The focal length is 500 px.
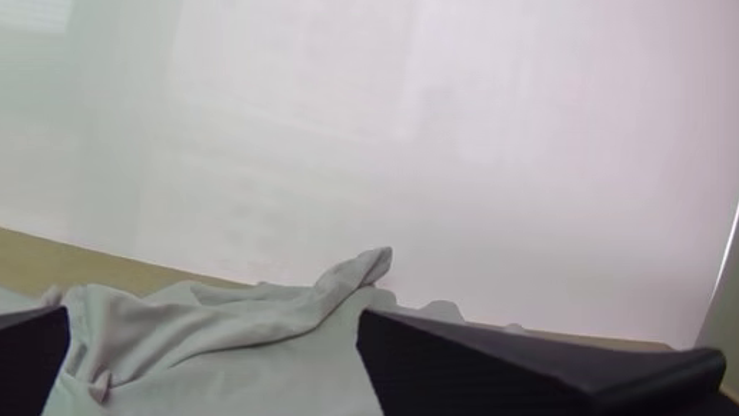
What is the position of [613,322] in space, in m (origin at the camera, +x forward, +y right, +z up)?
(0.838, 0.478, -0.208)

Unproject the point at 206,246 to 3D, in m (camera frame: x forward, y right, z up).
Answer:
(0.552, -0.188, -0.046)

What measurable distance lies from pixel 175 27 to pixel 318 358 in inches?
14.96

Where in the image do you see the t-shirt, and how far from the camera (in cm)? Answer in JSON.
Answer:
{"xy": [248, 393], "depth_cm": 33.3}

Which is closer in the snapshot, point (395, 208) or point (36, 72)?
point (36, 72)

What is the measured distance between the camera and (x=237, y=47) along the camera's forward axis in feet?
1.71

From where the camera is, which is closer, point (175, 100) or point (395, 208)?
point (175, 100)

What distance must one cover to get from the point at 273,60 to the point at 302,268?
24.9 centimetres

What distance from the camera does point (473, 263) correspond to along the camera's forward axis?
68.6cm

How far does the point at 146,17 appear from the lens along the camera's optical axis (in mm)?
478

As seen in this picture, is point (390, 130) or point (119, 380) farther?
point (390, 130)

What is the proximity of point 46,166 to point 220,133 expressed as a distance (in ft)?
0.68

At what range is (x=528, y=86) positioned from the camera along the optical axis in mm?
669

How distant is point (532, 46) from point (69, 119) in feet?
2.02

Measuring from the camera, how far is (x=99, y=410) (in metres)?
0.23

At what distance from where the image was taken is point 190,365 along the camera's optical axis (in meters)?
0.32

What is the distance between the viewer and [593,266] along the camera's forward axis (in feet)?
2.57

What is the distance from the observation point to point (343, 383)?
1.306 feet
